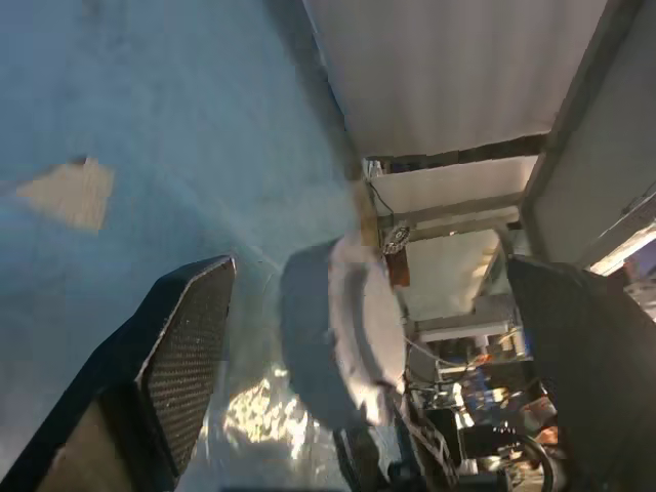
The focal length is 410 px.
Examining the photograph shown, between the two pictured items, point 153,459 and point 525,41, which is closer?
point 153,459

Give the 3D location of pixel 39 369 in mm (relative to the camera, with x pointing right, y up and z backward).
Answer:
(-75, -32, -104)

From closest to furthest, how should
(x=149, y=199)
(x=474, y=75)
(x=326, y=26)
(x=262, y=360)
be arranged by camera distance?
(x=149, y=199) < (x=262, y=360) < (x=326, y=26) < (x=474, y=75)

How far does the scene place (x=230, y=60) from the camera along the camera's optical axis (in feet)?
0.94

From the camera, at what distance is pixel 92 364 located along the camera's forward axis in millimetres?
62

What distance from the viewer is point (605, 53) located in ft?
1.99

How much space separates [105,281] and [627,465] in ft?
0.46

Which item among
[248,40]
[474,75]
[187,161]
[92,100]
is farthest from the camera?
[474,75]

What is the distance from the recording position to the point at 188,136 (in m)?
0.21

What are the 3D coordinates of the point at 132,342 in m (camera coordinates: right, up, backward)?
(-0.032, -0.015, -0.064)

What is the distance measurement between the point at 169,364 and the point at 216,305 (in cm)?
2.5

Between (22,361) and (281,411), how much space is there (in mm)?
171

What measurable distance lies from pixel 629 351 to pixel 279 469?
8.34 inches

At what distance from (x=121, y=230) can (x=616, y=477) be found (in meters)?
0.15

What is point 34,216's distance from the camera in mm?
112

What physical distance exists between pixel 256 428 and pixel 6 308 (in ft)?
0.47

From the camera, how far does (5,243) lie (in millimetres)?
102

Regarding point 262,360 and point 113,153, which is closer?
point 113,153

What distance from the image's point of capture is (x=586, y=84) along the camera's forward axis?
674 mm

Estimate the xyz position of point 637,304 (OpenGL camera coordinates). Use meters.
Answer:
(0.055, -0.010, -0.072)

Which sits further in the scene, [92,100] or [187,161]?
[187,161]

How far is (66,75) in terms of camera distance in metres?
0.13

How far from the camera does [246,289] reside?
23.6 cm
